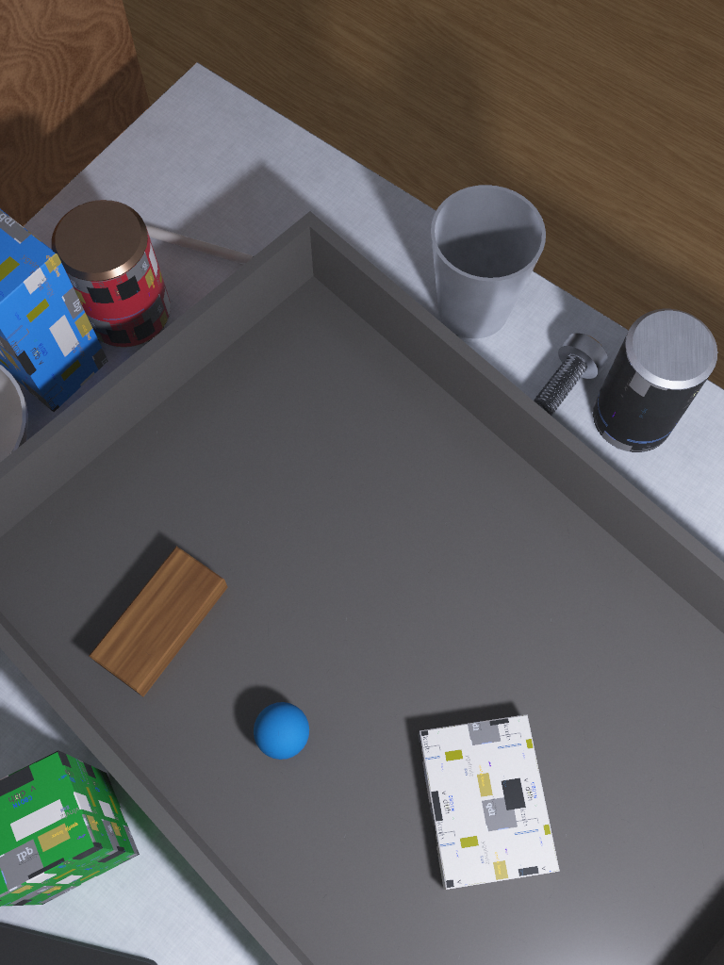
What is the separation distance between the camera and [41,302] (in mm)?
744

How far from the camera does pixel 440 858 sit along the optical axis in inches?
27.60

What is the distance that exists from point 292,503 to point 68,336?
0.714ft

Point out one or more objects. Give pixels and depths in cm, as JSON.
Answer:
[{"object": "cup", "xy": [486, 249], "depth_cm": 86.2}, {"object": "can", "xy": [653, 379], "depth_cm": 72.9}]

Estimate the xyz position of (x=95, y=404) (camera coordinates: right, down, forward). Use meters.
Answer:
(-0.201, -0.059, 0.775)

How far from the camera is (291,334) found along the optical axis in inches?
34.47

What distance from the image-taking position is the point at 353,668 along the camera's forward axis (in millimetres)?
769

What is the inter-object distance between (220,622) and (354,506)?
0.139 meters

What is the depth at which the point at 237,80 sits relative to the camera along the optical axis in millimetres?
1779

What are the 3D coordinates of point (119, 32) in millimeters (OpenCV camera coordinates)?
(-245, -455, 1036)

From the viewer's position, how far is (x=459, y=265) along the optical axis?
0.877 m

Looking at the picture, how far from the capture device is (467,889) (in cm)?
71.2

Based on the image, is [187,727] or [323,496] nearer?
[187,727]

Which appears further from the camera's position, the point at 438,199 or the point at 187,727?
the point at 438,199

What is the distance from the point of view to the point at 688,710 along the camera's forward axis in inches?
29.85

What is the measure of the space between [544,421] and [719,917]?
36.7 centimetres

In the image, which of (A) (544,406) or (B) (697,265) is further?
(B) (697,265)
